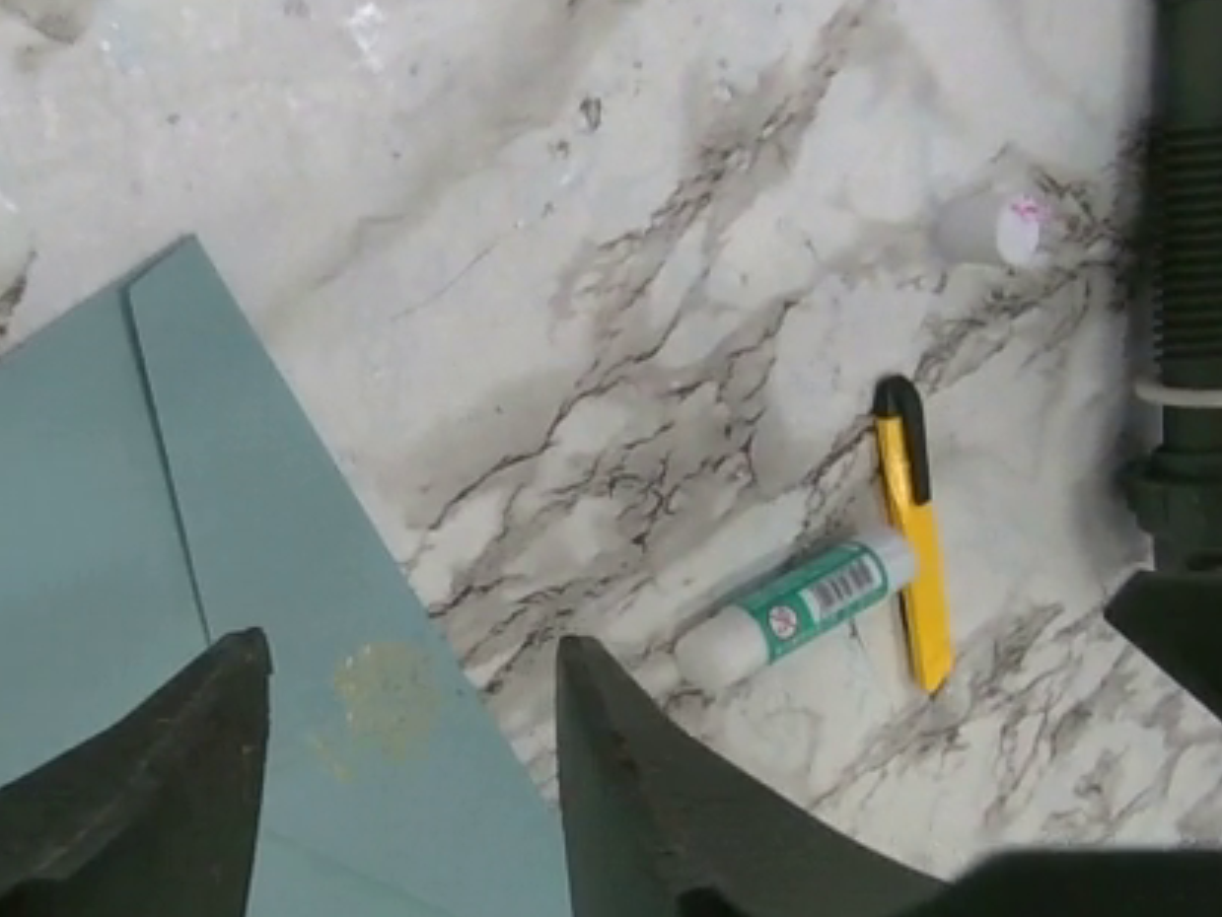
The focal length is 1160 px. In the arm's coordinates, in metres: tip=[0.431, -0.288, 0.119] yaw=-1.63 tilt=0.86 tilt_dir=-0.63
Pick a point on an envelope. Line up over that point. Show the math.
Envelope: at (128, 498)
Going straight down, the gripper lands at: (160, 527)
Error right in the picture ≈ -0.006 m
Error up in the picture ≈ 0.007 m
Picture right, in the arm's axes = (cos(yaw), sin(yaw)) = (cos(-1.63), sin(-1.63)) = (-0.059, -0.998)
Picture up, in the arm's axes = (-sin(yaw), cos(yaw)) = (0.998, -0.059)
Move = error right × picture right + error up × picture up = -0.006 × (-0.059, -0.998) + 0.007 × (0.998, -0.059) = (0.007, 0.006) m
Goal = tip + move = (0.431, -0.288) + (0.007, 0.006) = (0.438, -0.282) m
Distance to move = √(0.007² + 0.006²) = 0.009 m
Lined up already (within 0.02 m)? 0.009 < 0.02, so yes
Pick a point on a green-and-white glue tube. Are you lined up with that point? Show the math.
Green-and-white glue tube: at (797, 604)
Going straight down, the gripper lands at: (160, 527)
Error right in the picture ≈ 0.166 m
Error up in the picture ≈ -0.035 m
Picture right, in the arm's axes = (cos(yaw), sin(yaw)) = (cos(-1.63), sin(-1.63)) = (-0.059, -0.998)
Picture up, in the arm's axes = (-sin(yaw), cos(yaw)) = (0.998, -0.059)
Move = error right × picture right + error up × picture up = 0.166 × (-0.059, -0.998) + (-0.035) × (0.998, -0.059) = (-0.045, -0.164) m
Goal = tip + move = (0.431, -0.288) + (-0.045, -0.164) = (0.386, -0.452) m
Distance to move = √((-0.045)² + (-0.164)²) = 0.170 m
Lined up (within 0.02 m)? 0.170 ≥ 0.02, so no
